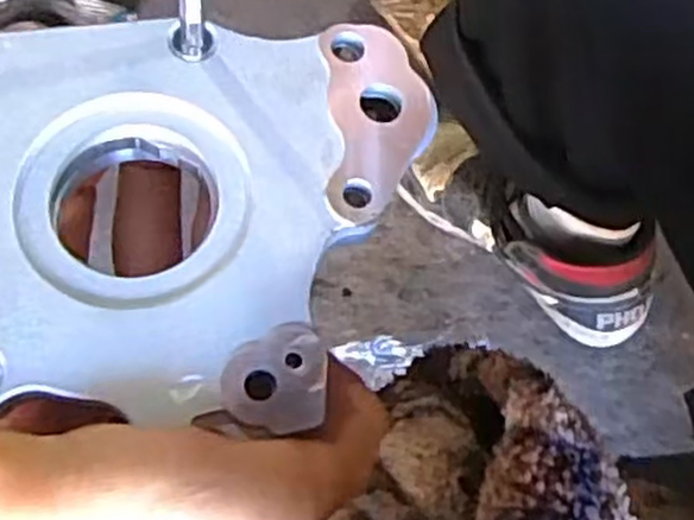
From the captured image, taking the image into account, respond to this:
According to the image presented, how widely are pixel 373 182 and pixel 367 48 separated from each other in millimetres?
40

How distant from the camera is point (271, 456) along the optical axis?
0.621ft

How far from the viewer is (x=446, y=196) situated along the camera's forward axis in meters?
0.726

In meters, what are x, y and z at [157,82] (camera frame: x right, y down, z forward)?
(-0.048, -0.046, 0.216)

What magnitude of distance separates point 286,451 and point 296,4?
0.717 metres

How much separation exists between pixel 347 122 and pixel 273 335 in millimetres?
59

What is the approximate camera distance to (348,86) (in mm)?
225

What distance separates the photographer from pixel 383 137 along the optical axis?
221 mm

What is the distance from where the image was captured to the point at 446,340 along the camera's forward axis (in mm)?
688

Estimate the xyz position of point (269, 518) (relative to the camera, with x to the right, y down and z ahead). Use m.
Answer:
(-0.014, 0.048, 0.178)

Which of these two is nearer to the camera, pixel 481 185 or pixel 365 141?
pixel 365 141

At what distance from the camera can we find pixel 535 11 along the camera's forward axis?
1.577 ft

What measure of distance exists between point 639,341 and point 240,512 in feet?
2.074

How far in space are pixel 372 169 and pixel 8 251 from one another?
0.282ft

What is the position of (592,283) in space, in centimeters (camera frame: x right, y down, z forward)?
(18.3, 1.5, 63.4)

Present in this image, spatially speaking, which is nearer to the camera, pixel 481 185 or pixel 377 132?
pixel 377 132

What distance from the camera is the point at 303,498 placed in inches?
7.23

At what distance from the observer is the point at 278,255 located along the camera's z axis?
0.208 m

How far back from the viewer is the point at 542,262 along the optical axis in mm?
625

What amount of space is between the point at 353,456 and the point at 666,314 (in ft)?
2.038

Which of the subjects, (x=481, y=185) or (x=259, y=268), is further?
(x=481, y=185)
